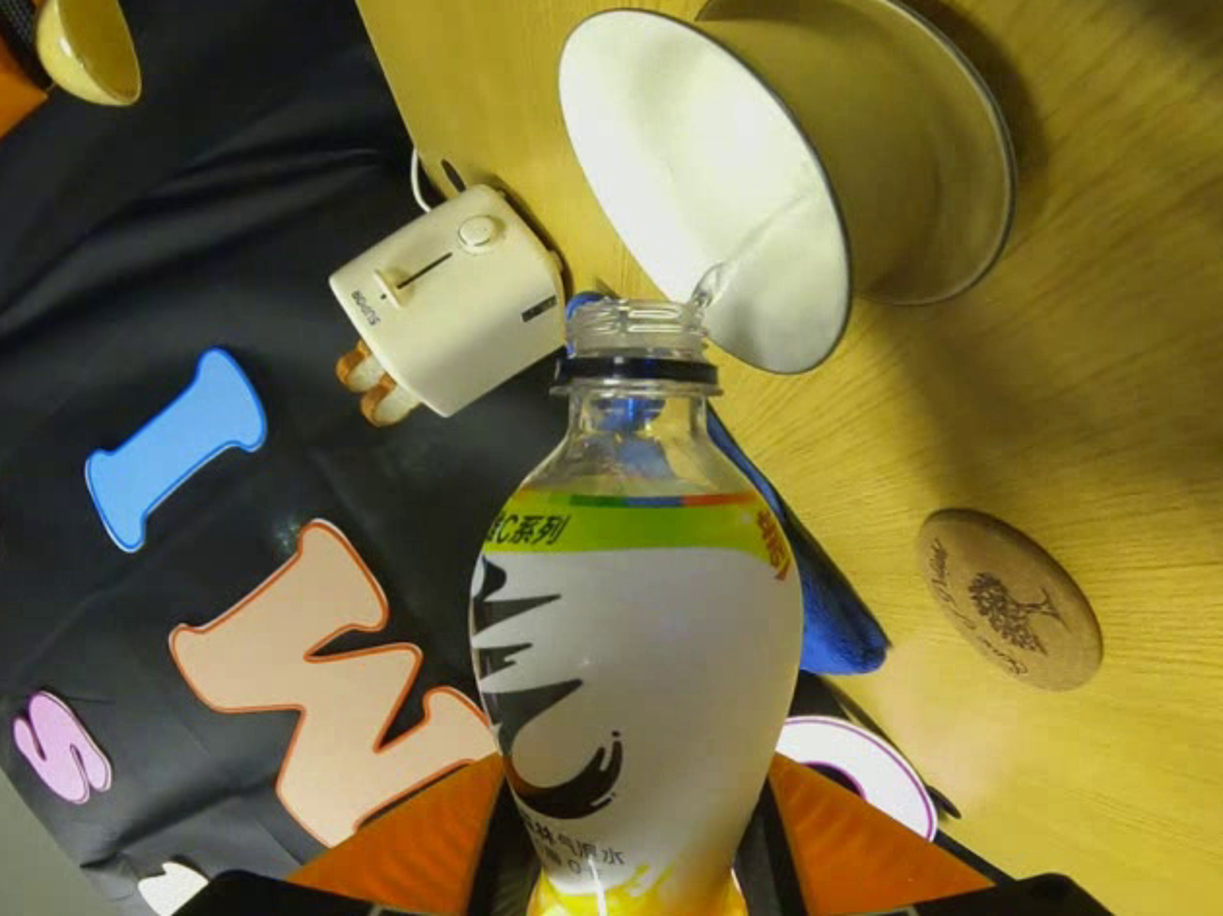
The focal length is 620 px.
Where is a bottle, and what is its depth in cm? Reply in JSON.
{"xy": [631, 577], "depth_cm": 8.8}
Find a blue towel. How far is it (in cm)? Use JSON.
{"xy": [839, 625], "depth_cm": 37.9}
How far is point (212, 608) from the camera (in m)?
0.658
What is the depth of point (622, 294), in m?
0.396
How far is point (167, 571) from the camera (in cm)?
64.0
